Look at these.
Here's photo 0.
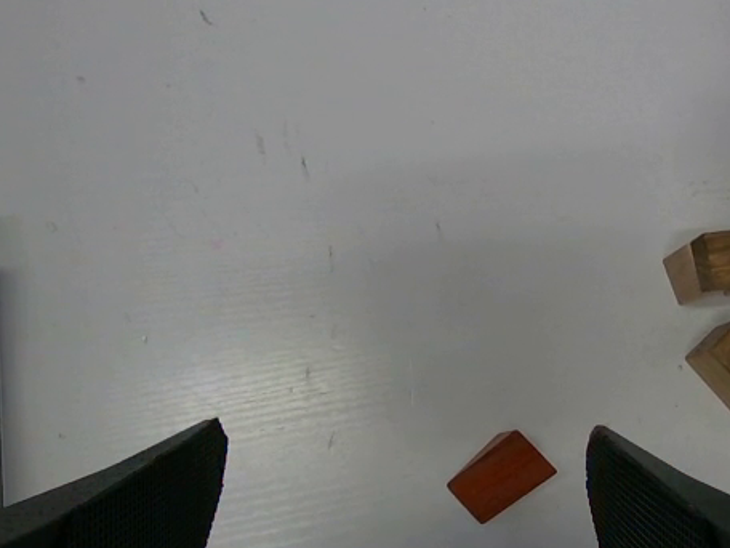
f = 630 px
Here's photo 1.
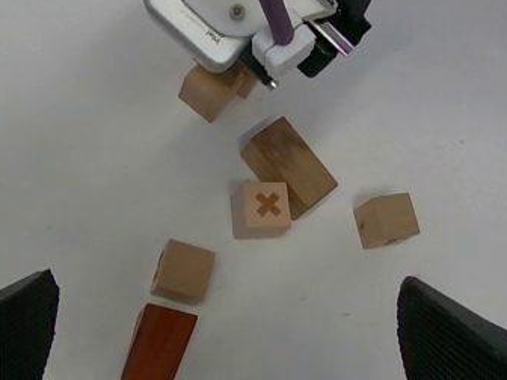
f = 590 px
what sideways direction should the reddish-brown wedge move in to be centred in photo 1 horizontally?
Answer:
Right
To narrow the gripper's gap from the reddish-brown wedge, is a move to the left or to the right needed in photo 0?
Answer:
Right
